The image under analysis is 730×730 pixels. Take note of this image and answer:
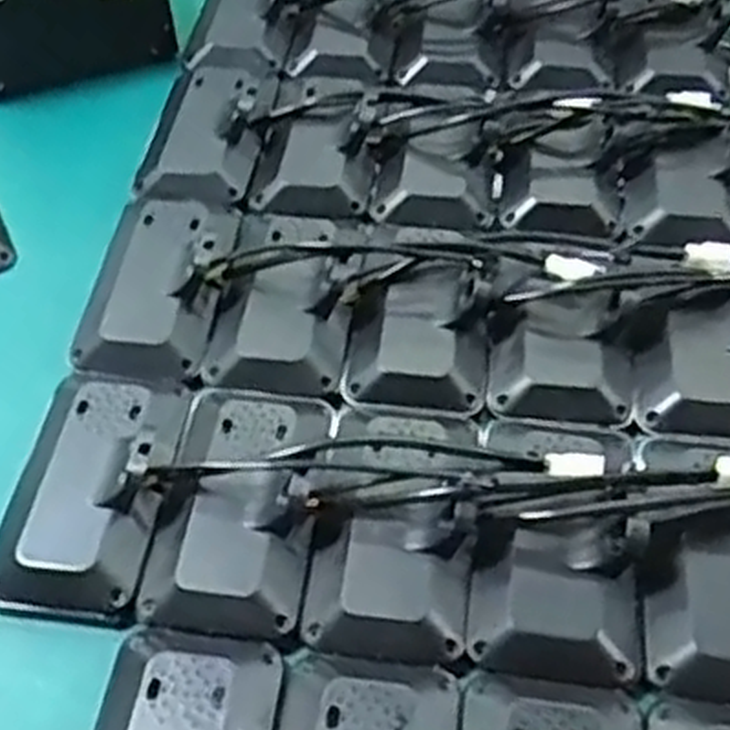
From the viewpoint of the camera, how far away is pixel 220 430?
654 millimetres

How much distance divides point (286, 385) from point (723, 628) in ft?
0.980

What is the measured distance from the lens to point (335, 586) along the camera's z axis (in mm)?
603

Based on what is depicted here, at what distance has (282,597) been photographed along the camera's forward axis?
1.975ft

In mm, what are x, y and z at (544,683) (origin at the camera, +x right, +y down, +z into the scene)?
(95, 168, 578)

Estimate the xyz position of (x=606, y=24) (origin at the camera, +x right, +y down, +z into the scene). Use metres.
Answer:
(0.210, -0.296, 0.901)

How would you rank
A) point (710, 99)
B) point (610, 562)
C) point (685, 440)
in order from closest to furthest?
point (610, 562)
point (685, 440)
point (710, 99)

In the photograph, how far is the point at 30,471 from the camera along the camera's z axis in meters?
0.642

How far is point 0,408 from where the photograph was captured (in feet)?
2.335

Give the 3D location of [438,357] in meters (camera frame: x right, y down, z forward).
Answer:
(0.048, -0.005, 0.693)

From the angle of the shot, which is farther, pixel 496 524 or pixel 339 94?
pixel 339 94

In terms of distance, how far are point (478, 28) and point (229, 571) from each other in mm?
530

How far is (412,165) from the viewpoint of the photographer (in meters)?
0.800

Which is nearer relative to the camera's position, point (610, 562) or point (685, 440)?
point (610, 562)

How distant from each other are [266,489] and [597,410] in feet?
0.712

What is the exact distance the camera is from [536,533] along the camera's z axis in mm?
603

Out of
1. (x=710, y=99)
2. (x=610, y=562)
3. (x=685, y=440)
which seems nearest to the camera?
(x=610, y=562)

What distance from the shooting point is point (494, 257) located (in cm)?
70.8

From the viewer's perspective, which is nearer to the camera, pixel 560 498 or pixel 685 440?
pixel 560 498

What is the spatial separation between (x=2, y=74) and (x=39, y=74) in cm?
3.0

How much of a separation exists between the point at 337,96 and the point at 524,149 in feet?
0.502

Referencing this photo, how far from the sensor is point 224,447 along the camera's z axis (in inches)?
25.22

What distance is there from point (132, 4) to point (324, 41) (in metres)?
0.167
